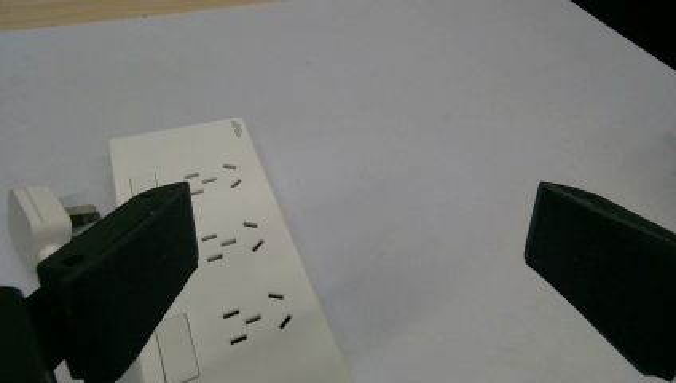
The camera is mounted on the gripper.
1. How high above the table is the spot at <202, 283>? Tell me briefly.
The spot at <202, 283> is 25 millimeters above the table.
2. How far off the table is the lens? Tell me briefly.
The camera is 204 millimeters above the table.
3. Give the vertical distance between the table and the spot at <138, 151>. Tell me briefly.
Measured up from the table, the spot at <138, 151> is at 23 millimeters.
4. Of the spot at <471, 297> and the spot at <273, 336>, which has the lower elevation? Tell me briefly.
Of the spot at <471, 297> and the spot at <273, 336>, the spot at <471, 297> is lower.
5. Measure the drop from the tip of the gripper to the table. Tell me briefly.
The fingertips are 114 millimeters off the table.
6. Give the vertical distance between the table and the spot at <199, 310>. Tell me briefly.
Relative to the table, the height of the spot at <199, 310> is 25 millimeters.
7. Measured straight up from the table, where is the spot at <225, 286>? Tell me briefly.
Relative to the table, the height of the spot at <225, 286> is 25 millimeters.
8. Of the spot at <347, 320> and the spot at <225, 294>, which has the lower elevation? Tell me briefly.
The one that's lower is the spot at <347, 320>.
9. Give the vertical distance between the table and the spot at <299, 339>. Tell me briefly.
Measured up from the table, the spot at <299, 339> is at 25 millimeters.
